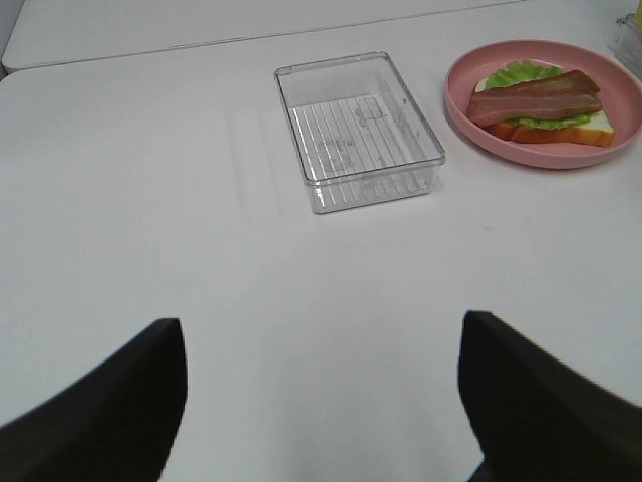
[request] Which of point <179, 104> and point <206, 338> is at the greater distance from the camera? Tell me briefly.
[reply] Point <179, 104>, I'd say.
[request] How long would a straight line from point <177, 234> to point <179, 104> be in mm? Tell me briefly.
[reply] Just about 204 millimeters.
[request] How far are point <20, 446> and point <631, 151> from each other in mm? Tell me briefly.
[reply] It comes to 594 millimeters.
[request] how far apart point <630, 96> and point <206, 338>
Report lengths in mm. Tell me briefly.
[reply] I'd say 509 millimeters.
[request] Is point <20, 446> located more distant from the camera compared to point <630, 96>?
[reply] no
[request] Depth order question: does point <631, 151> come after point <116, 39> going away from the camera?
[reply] no
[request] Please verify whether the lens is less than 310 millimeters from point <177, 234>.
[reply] no
